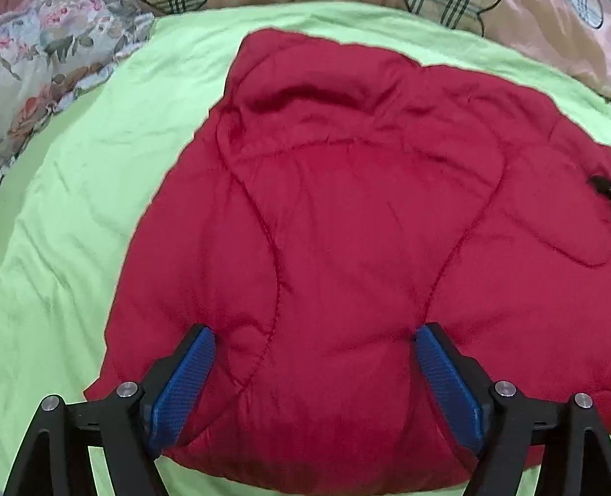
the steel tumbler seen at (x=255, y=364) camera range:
can't see any steel tumbler
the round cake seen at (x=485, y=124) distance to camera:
not in the image
